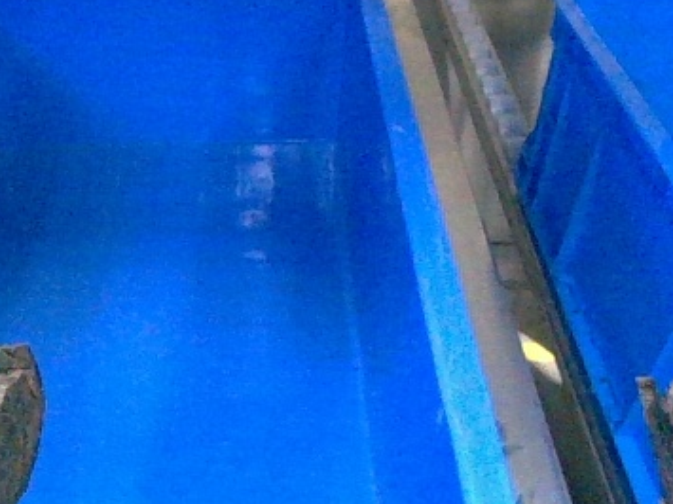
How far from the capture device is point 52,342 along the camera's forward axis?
0.524 metres

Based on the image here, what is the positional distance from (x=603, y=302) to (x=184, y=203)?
0.344 m

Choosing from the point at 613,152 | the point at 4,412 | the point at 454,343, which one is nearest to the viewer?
the point at 4,412

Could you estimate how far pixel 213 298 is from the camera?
56.8 centimetres

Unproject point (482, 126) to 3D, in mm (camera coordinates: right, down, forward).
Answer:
(128, -112, 673)

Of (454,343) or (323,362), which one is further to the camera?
(323,362)

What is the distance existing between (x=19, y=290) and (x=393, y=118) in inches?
12.17

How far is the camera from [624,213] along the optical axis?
472mm

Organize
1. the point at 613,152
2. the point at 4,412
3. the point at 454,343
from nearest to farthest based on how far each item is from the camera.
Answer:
1. the point at 4,412
2. the point at 454,343
3. the point at 613,152

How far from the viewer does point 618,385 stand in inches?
18.78

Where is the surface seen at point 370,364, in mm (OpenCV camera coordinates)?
(21, 72, 491)

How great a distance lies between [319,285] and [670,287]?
254 mm

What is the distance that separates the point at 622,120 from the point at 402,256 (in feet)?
0.581

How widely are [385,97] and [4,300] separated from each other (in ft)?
1.040

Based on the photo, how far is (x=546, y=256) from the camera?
0.580 meters

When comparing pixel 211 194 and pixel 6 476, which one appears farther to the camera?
pixel 211 194

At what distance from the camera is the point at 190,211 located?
0.641 meters

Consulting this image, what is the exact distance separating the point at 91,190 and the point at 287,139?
188 mm

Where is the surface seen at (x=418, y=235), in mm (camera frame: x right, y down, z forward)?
(40, -8, 383)

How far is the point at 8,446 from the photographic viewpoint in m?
0.090

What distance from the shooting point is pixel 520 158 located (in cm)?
64.3

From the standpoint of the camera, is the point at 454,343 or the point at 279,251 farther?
the point at 279,251

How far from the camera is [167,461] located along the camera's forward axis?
461 mm
